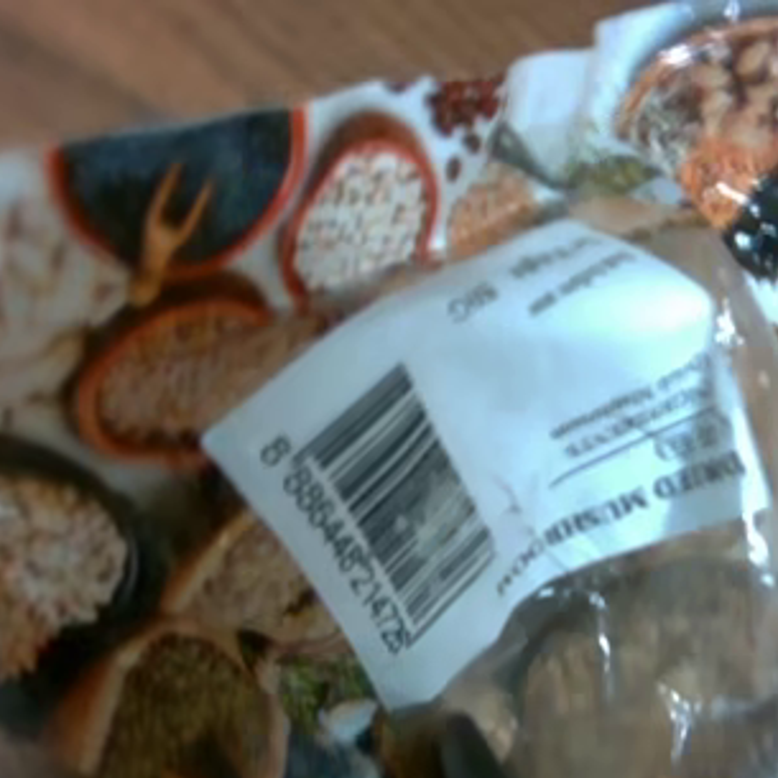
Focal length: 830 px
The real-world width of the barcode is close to 0.013 meters.
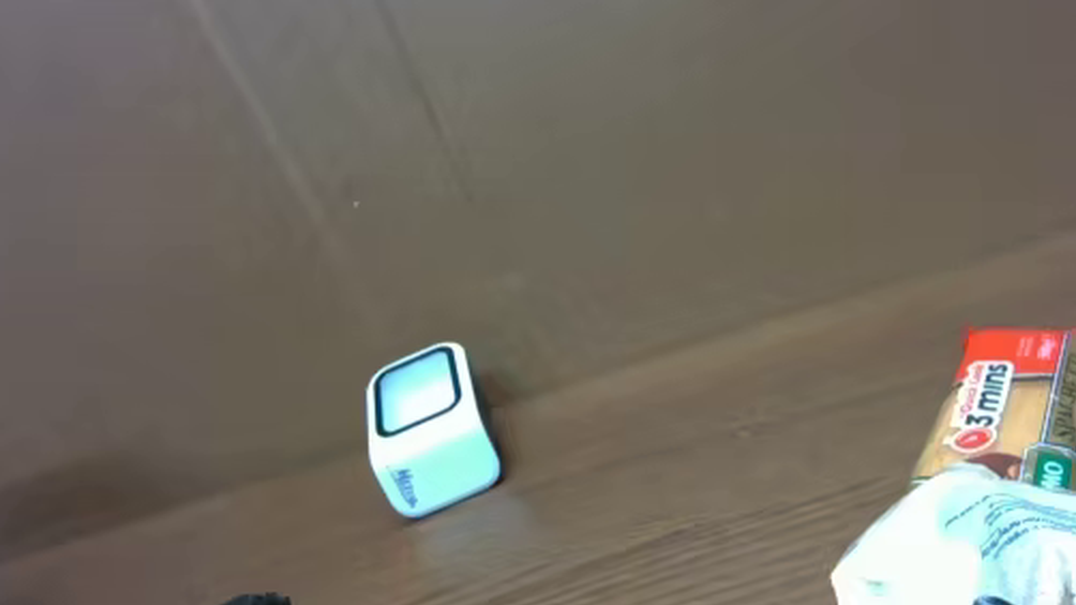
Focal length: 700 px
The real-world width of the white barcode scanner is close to 0.092 meters.
